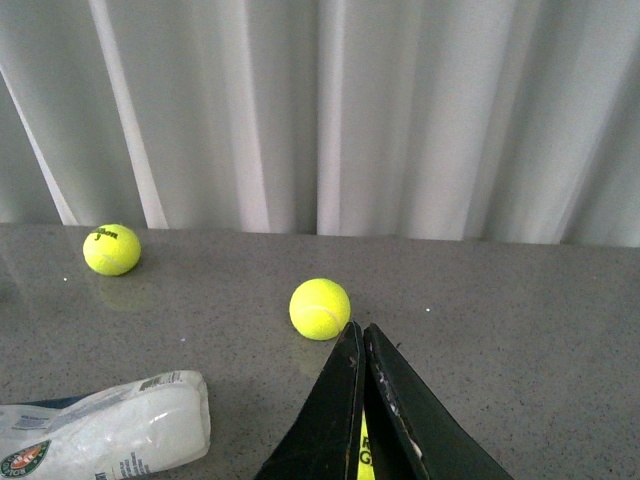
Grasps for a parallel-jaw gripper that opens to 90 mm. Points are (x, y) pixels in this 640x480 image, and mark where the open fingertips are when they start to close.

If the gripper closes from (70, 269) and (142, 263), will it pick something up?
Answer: No

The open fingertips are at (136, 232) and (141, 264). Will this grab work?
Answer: No

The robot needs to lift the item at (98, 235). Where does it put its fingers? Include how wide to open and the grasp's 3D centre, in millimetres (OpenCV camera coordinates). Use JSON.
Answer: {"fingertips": [[78, 254], [146, 247]], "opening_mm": 87, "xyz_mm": [-283, 8, 539]}

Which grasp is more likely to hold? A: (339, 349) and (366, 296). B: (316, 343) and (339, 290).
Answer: B

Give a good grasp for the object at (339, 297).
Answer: [[287, 303], [355, 317]]

